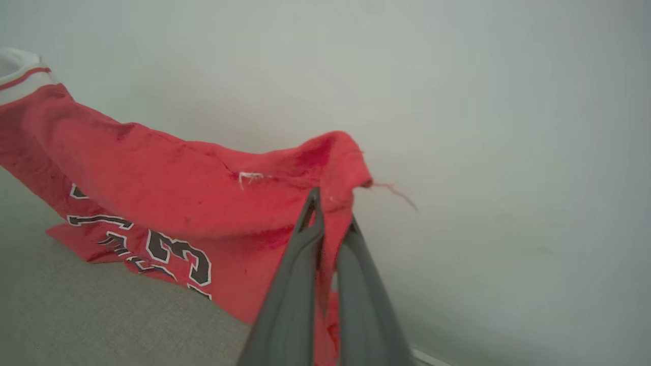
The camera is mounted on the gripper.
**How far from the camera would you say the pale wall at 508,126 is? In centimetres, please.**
21.2 centimetres

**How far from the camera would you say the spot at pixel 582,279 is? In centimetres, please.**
24.8 centimetres

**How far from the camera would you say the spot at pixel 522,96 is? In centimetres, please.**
19.8 centimetres

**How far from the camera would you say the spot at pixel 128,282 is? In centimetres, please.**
27.2 centimetres

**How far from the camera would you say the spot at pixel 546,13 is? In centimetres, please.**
16.9 centimetres

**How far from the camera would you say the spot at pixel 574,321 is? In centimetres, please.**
27.4 centimetres

